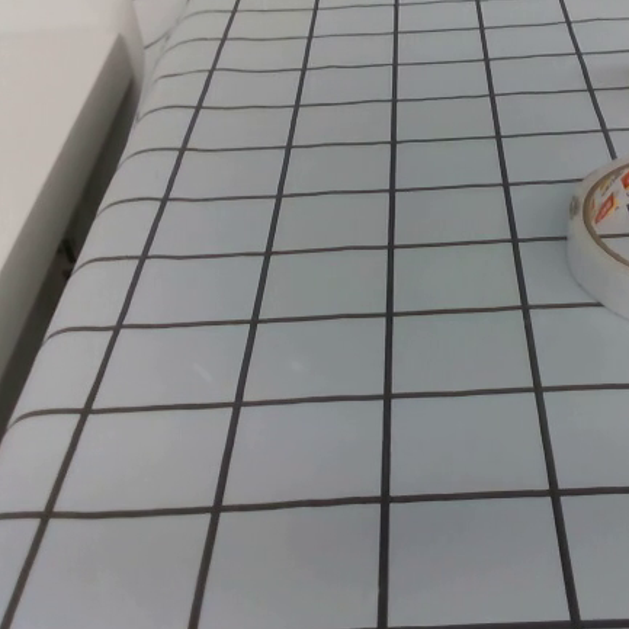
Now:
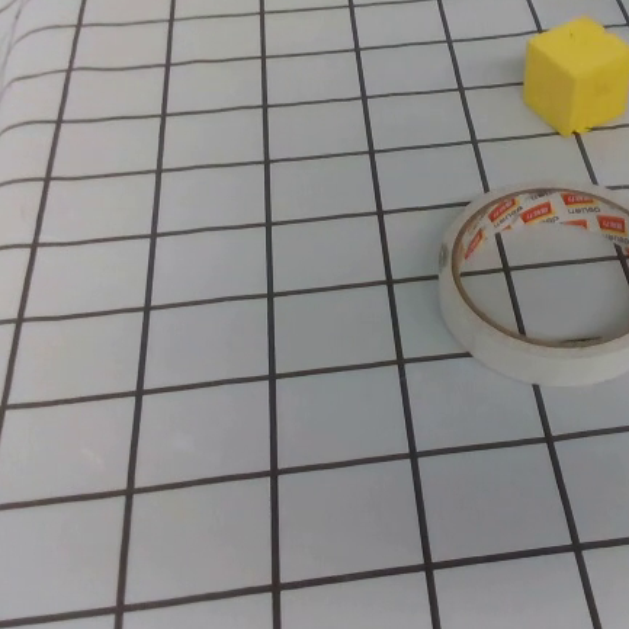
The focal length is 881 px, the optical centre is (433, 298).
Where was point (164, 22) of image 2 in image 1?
[303, 38]
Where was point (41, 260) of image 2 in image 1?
[169, 212]
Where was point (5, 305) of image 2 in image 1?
[130, 245]
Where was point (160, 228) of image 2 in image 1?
[286, 191]
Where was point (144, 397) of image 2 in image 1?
[259, 325]
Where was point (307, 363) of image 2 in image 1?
[426, 305]
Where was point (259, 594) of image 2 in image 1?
[366, 505]
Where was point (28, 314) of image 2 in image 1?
[152, 253]
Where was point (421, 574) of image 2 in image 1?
[547, 499]
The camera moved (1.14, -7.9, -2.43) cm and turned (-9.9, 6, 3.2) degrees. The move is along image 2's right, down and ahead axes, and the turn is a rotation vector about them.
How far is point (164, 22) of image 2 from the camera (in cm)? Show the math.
In image 1: (303, 38)
Lens distortion: small
With the camera's turn undone = (303, 38) rotated by (9.9, -6, -3.2) degrees = (174, -135)
Shift in y = -135 - 22 = -157 px
Pixels from centre = -135 - 298 = -433 px
Depth = (focal length × move down - pixels from centre × move ahead) / shift = (881 × (-7.9) - (-433) × (-2.43)) / (-157) = (-6959.9 - 1052.19) / (-157) = -8012.09 / (-157) = 51.0 cm
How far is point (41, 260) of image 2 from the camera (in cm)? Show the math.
In image 1: (169, 212)
Lens distortion: small
With the camera's turn undone = (169, 212) rotated by (9.9, -6, -3.2) degrees = (45, 66)
Shift in y = 66 - 260 = -194 px
Pixels from centre = 66 - 298 = -232 px
Depth = (focal length × move down - pixels from centre × move ahead) / shift = (881 × (-7.9) - (-232) × (-2.43)) / (-194) = (-6959.9 - 563.76) / (-194) = -7523.66 / (-194) = 38.8 cm
